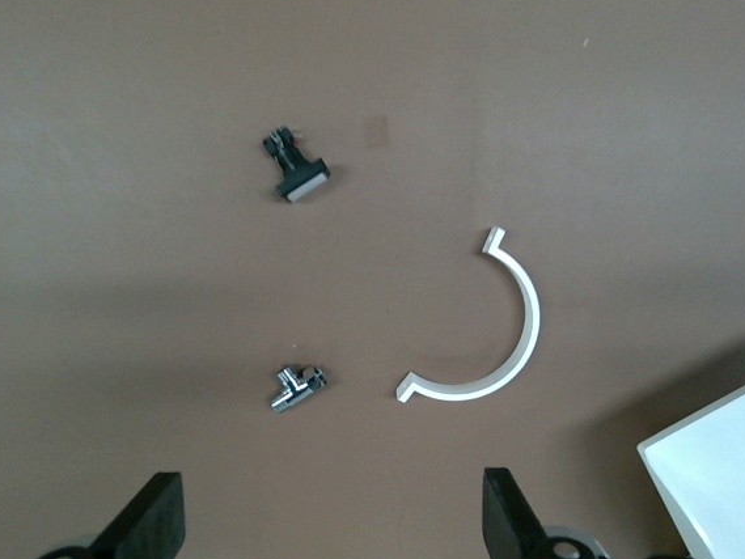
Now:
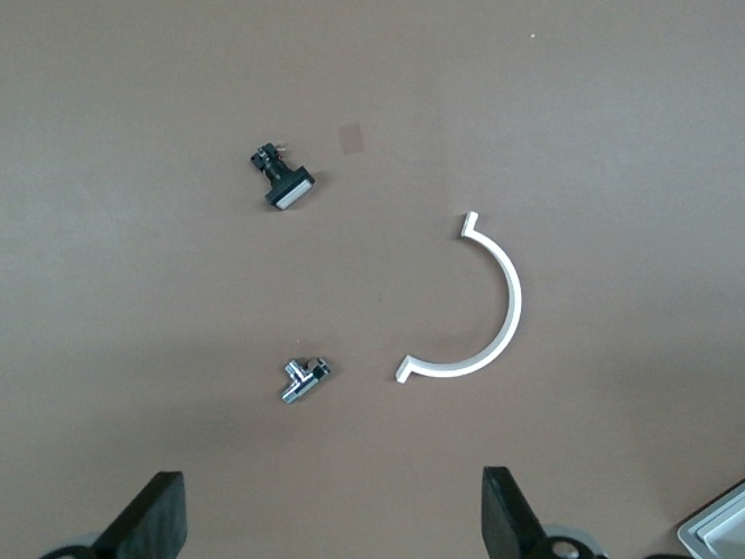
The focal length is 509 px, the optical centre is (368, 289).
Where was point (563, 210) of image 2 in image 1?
[593, 235]
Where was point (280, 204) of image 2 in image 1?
[291, 197]
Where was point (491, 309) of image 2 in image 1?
[504, 333]
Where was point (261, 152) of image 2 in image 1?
[275, 136]
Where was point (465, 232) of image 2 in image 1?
[488, 248]
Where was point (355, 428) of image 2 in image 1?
[346, 443]
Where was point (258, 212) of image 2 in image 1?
[265, 202]
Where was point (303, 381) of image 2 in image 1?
[296, 390]
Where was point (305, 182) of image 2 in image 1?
[321, 175]
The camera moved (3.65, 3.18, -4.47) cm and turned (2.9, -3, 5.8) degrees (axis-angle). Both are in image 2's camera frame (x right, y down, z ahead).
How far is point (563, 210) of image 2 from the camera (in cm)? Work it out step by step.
Match in image 1: (593, 235)
Lens distortion: small
Without the rotation = (593, 235) rotated by (-2.9, 3, -5.8) degrees = (619, 236)
Shift in x = 619 − 563 = 56 px
Pixels from centre = 619 − 368 = 251 px
Depth = (focal length × move right − pixels from centre × move ahead) ÷ shift = (509 × 3.65 − 251 × (-4.47)) ÷ 56 = (1857.85 − (-1121.97)) ÷ 56 = 2979.82 ÷ 56 = 53.2 cm
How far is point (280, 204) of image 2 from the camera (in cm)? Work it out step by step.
Match in image 1: (291, 197)
Lens distortion: small
Without the rotation = (291, 197) rotated by (-2.9, 3, -5.8) degrees = (311, 231)
Shift in x = 311 − 280 = 31 px
Pixels from centre = 311 − 368 = -57 px
Depth = (focal length × move right − pixels from centre × move ahead) ÷ shift = (509 × 3.65 − (-57) × (-4.47)) ÷ 31 = (1857.85 − 254.79) ÷ 31 = 1603.06 ÷ 31 = 51.7 cm
